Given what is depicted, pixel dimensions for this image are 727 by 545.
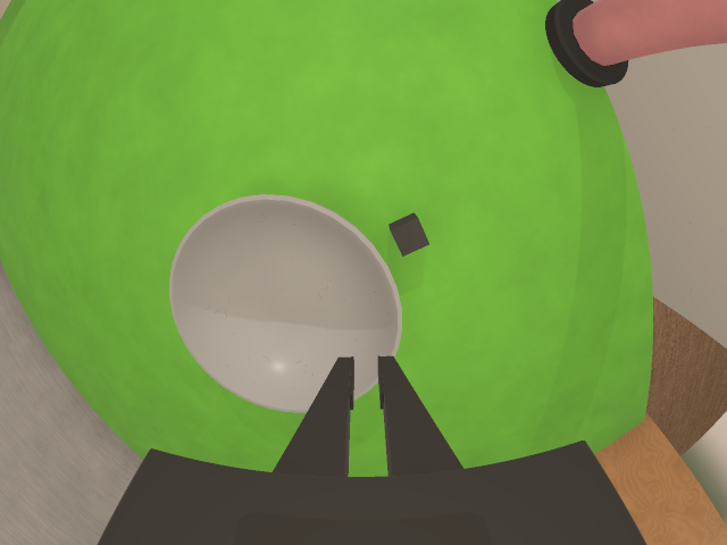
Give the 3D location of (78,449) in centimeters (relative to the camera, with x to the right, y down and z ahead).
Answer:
(-49.5, 30.7, 29.5)

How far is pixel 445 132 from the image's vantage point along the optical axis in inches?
8.36

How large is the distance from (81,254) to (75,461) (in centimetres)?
37.3

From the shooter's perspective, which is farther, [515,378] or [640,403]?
[640,403]

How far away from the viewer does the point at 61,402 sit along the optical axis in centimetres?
31.0

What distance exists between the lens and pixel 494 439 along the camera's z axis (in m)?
0.329

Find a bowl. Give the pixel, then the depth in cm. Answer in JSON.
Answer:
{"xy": [282, 300], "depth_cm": 26.2}

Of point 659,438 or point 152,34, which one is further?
point 659,438

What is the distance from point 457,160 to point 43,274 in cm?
56.0

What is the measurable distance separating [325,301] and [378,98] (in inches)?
6.81

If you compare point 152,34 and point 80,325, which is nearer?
point 152,34

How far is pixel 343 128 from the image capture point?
0.215 metres

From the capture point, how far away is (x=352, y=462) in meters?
0.348

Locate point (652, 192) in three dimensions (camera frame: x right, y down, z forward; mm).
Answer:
(599, -166, 411)

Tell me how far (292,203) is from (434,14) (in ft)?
0.631

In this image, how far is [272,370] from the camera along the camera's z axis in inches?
10.11

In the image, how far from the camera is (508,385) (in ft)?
0.968

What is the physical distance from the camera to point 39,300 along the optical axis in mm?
290

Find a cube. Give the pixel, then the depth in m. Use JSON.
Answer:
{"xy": [408, 234], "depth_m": 0.219}
